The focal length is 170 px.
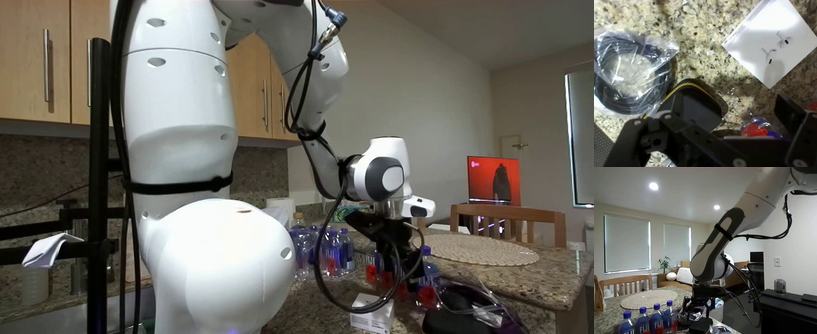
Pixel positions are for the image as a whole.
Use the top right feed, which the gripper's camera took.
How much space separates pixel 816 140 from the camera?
8.8cm

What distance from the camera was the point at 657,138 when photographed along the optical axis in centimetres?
11.2

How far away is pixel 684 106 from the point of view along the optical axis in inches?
10.39

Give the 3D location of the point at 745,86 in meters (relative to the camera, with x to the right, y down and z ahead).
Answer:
(0.076, 0.005, 0.328)

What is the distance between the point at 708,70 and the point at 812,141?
22.6cm

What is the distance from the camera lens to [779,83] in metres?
0.336

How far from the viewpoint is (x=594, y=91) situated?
275mm

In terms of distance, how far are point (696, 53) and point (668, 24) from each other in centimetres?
6.2

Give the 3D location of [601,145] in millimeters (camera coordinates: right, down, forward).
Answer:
(-864, 518, 1379)

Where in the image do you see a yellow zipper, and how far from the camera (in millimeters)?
(689, 84), 280 millimeters

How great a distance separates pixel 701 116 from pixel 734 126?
0.126 meters

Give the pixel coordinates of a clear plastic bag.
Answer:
(627, 74)

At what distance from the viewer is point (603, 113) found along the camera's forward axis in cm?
30.1

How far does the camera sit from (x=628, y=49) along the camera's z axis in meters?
0.253

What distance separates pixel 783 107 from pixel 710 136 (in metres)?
0.088

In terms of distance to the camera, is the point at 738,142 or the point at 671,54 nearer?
the point at 738,142

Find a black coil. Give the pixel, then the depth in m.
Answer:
(607, 97), 0.281 m

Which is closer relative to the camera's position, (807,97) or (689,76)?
(689,76)

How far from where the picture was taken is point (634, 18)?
0.248 meters

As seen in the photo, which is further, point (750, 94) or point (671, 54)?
point (750, 94)
